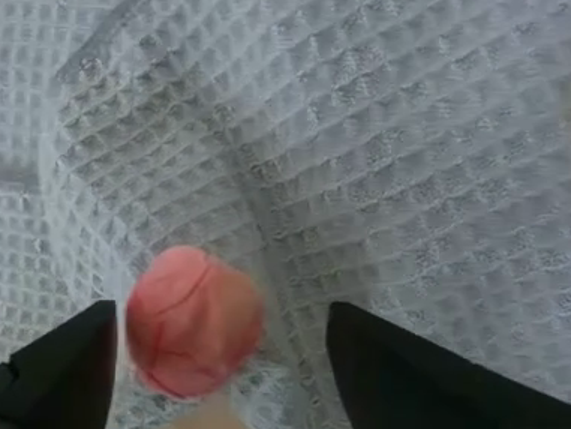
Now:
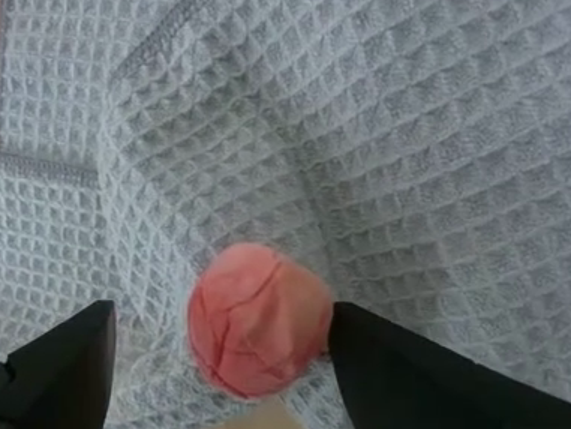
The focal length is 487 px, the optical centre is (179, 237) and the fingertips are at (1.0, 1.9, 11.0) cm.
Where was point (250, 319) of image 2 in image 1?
[182, 321]
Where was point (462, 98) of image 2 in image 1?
[381, 101]
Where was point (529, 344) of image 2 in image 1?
[453, 334]
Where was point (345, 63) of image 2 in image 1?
[274, 69]
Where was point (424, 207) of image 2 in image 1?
[352, 206]
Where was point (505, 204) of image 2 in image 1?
[425, 202]
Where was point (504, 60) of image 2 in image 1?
[419, 66]
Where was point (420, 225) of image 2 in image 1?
[349, 224]
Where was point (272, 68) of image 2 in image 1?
[207, 73]
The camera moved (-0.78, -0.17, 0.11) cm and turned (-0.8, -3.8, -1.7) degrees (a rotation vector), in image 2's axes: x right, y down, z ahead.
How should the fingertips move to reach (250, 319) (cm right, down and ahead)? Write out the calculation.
In image 1: (182, 321)
Lens distortion: small
With the camera's turn undone = (182, 321) rotated by (0.8, 3.8, 1.7) degrees = (212, 315)
Shift in x = 212 - 250 = -38 px
Pixels from centre = 212 - 179 = 33 px
Depth = (focal length * move right - pixels from centre * move ahead) / shift = (487 * (-0.78) - 33 * 0.11) / (-38) = (-379.86 - 3.63) / (-38) = -383.49 / (-38) = 10.1 cm
Right of the camera = (x - centre x) * depth / focal length = (250 - 179) * 10.1 / 487 = 1.5 cm
Down from the camera = (y - centre y) * depth / focal length = (319 - 237) * 10.1 / 487 = 1.7 cm
Offset = (right, down, depth) - fingertips = (1.5, 1.7, 10.1) - (1.0, 1.9, 11.0) = (0.5, -0.2, -0.9) cm
Between the fingers? yes
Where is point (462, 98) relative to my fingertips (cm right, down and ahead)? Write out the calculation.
In image 1: (381, 101)
Lens distortion: small
With the camera's turn undone = (381, 101) rotated by (0.8, 3.8, 1.7) degrees = (425, 96)
Shift in x = 425 - 462 = -37 px
Pixels from centre = 425 - 179 = 246 px
Depth = (focal length * move right - pixels from centre * move ahead) / shift = (487 * (-0.78) - 246 * 0.11) / (-37) = (-379.86 - 27.06) / (-37) = -406.92 / (-37) = 11.0 cm
Right of the camera = (x - centre x) * depth / focal length = (462 - 179) * 11.0 / 487 = 6.4 cm
Down from the camera = (y - centre y) * depth / focal length = (98 - 237) * 11.0 / 487 = -3.1 cm
Offset = (right, down, depth) - fingertips = (6.4, -3.1, 11.0) - (1.0, 1.9, 11.0) = (5.4, -5.0, 0.0) cm
Between the fingers? no
